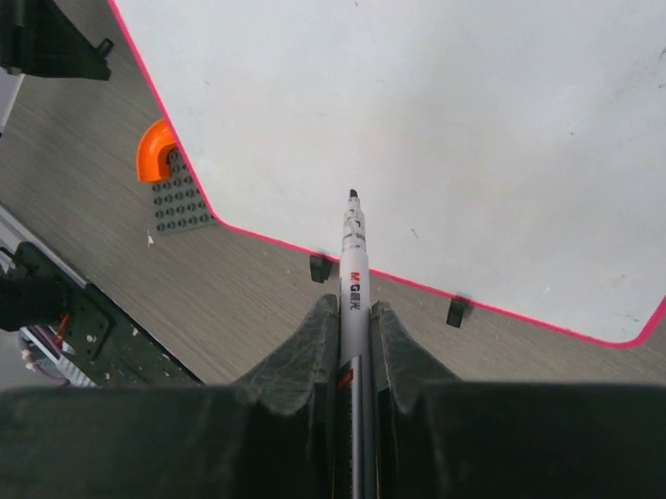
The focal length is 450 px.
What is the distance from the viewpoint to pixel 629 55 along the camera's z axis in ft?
0.645

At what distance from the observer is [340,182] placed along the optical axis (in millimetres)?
358

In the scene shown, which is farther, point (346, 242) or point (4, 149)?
point (4, 149)

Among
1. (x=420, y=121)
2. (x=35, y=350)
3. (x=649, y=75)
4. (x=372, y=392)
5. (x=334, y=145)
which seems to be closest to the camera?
(x=372, y=392)

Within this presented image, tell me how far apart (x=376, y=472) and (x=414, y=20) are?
0.738ft

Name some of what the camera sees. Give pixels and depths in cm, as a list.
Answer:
- marker (352, 265): 15.3 cm

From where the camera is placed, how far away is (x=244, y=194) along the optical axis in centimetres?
44.0

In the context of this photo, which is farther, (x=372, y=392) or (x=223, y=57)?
(x=223, y=57)

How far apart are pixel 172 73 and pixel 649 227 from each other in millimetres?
356

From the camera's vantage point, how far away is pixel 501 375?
0.402 m

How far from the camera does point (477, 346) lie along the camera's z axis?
0.411 meters

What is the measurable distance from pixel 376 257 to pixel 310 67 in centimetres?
17.8

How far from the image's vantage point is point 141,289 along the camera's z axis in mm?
579

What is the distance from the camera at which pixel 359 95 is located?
0.950 feet

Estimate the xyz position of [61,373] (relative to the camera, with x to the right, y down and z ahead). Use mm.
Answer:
(-367, 169, 632)

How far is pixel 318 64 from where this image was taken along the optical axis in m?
0.288

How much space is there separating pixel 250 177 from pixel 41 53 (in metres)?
0.255

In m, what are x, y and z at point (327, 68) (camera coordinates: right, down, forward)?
(-0.003, -0.115, 0.287)
